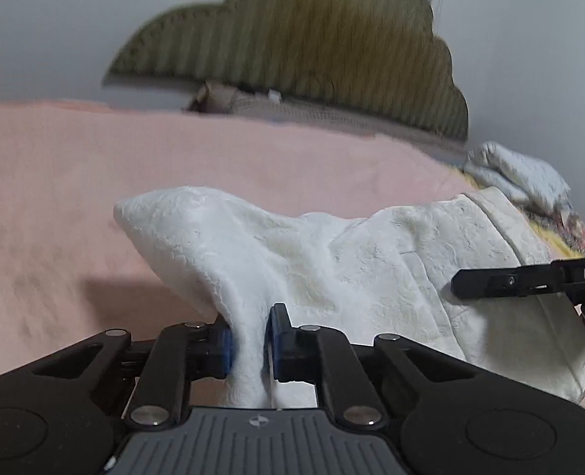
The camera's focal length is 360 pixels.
Depth-wise, point (42, 26) exceeds point (116, 246) by 27.5 inches.
From the lens, point (220, 121) is about 26.8 inches away.
In the real scene, point (220, 121) and point (42, 26) are separated by 40.5 inches, point to point.
Looking through the camera, point (20, 62) is about 39.1 inches away.
The range offset of point (541, 86) beyond point (149, 376) is 64.3 inches.
